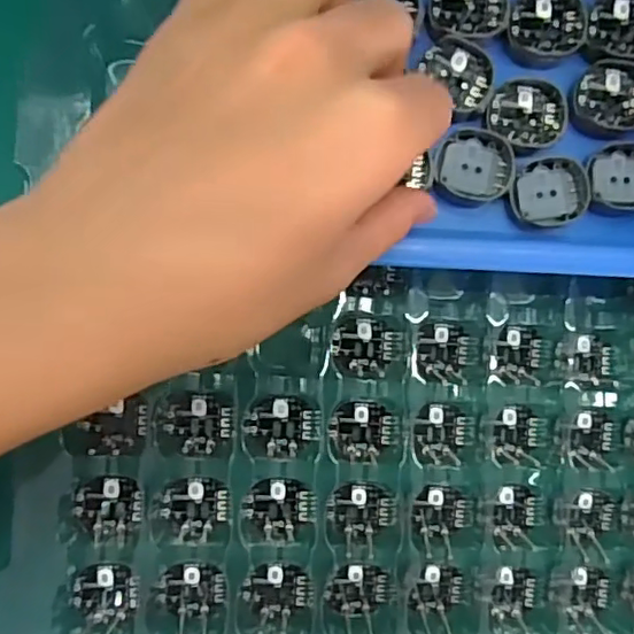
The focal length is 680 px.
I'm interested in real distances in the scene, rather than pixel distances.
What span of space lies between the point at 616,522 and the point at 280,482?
140mm

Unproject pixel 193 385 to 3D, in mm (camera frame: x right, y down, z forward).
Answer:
(-45, 26, 253)

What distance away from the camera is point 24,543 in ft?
0.786

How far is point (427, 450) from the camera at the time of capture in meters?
0.269

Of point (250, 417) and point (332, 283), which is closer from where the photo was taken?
point (332, 283)

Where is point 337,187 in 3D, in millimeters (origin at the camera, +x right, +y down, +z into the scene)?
(5, -29, 153)

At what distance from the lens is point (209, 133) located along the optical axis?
0.489 feet

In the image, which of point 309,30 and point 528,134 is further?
point 528,134

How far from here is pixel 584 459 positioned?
0.272 meters

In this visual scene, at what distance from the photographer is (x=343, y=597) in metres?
0.263

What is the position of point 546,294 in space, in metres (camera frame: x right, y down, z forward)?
(0.096, -0.009, 0.278)

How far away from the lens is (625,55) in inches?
9.76

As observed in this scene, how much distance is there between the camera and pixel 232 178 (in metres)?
0.147

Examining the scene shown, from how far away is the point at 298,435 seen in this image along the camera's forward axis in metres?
0.268

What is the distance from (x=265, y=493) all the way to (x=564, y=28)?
0.683 feet

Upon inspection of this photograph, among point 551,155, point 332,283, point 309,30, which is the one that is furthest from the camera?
point 551,155

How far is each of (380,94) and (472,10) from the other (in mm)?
120

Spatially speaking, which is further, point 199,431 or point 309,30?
point 199,431

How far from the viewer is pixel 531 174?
0.248 m

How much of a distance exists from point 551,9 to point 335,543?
0.712ft

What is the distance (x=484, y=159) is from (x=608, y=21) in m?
0.070

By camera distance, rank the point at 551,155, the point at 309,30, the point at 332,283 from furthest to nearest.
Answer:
the point at 551,155 → the point at 332,283 → the point at 309,30

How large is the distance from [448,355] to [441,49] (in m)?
0.115
